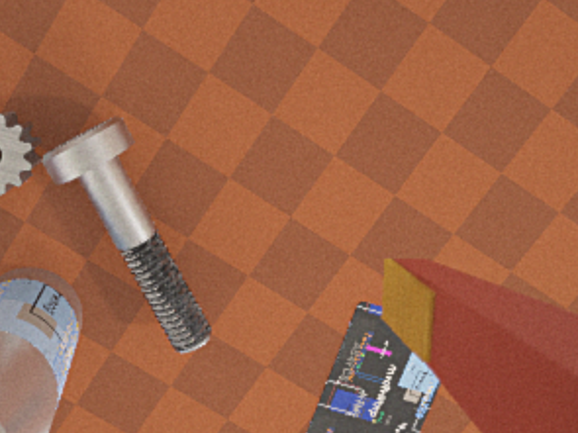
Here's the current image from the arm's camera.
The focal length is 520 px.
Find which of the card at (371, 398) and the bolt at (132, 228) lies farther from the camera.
The card, it's more distant.
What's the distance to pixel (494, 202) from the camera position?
About 27.4 cm.
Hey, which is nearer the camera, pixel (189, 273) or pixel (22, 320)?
Pixel (22, 320) is nearer.
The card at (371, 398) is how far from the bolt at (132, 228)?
Around 15.4 cm, point to point.
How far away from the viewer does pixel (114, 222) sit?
Looks like 20.5 cm.
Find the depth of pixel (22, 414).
I'd estimate 15.9 cm.
